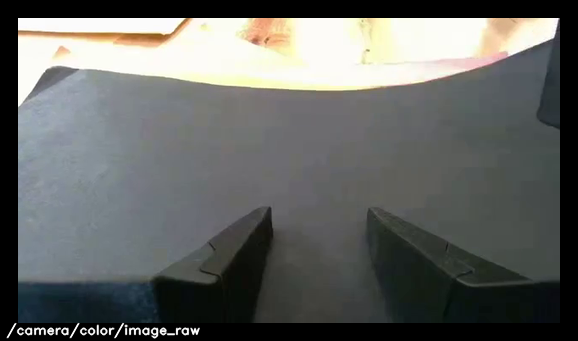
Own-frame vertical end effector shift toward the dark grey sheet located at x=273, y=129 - Up
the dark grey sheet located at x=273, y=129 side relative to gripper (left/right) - Left
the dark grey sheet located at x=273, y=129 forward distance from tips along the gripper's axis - 52 mm
